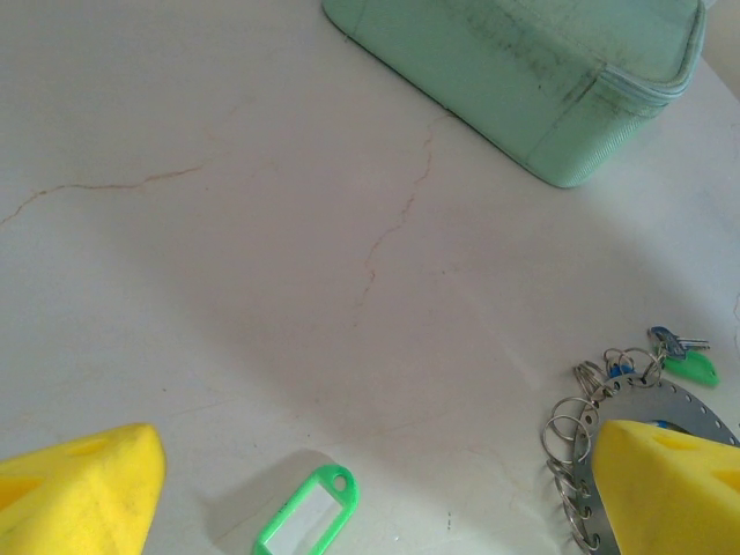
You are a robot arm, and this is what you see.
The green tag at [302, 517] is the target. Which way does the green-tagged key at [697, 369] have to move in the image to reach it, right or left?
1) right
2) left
2
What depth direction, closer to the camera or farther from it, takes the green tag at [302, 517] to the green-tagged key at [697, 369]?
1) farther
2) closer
1
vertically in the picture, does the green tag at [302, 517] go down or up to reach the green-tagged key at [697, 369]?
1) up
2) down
1
